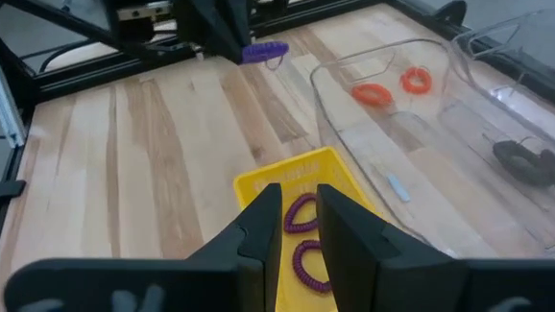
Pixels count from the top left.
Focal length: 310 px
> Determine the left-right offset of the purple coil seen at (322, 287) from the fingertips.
1.5 inches right
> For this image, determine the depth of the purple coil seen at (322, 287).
11.2 inches
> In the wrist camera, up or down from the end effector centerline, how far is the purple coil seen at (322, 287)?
6.6 inches down
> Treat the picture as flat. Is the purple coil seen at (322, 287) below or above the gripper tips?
below
